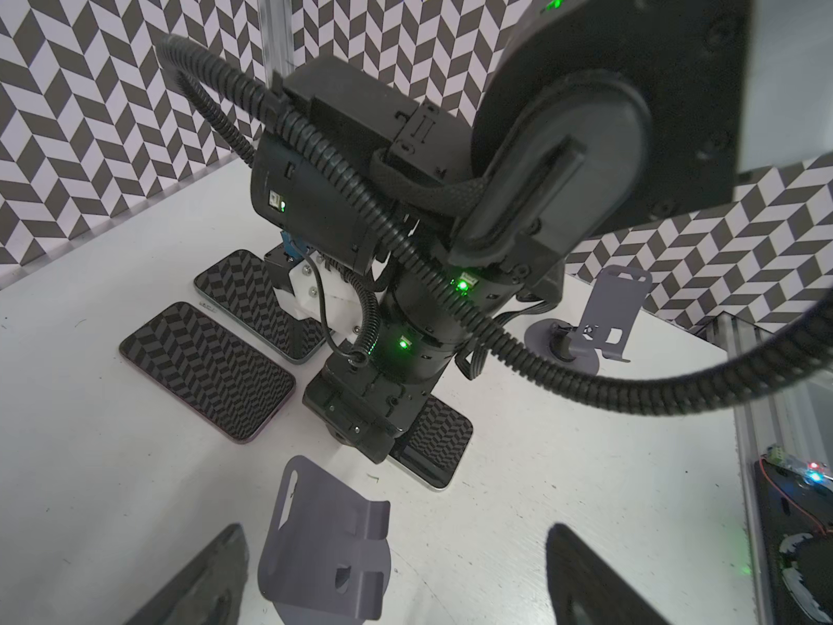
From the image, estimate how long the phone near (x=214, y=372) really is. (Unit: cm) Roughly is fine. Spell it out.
Fifteen centimetres.
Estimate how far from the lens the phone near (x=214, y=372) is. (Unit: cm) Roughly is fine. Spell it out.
Thirty-one centimetres.
